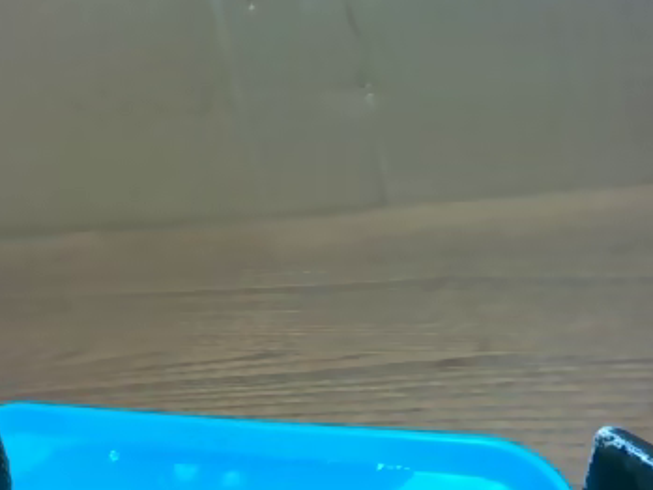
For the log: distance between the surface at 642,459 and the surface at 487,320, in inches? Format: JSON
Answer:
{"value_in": 14.3}
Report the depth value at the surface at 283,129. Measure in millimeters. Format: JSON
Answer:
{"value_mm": 653}
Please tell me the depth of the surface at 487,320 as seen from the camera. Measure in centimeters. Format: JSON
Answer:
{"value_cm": 43.8}
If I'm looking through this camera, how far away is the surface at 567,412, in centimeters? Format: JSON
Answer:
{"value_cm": 34.6}
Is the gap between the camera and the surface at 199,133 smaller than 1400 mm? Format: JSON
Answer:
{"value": true}
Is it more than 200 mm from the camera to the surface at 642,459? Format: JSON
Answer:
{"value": false}
